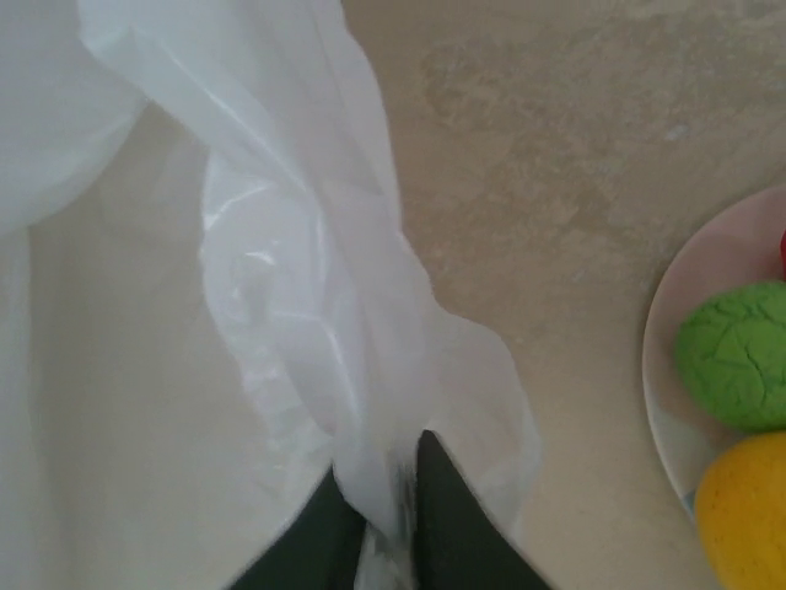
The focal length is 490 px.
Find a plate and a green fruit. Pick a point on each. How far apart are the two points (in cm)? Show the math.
Plate: pixel (732, 252), depth ≈ 27.1 cm
Green fruit: pixel (732, 338), depth ≈ 20.3 cm
Gap in the image plane ≈ 6.4 cm
Depth gap = 27.1 − 20.3 = 6.8 cm
Total distance = √(gap in the image plane² + depth gap²) = √(6.4² + 6.8²) = 9.3 cm
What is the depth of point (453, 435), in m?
0.260
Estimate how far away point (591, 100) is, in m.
0.322
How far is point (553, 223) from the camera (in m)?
0.298
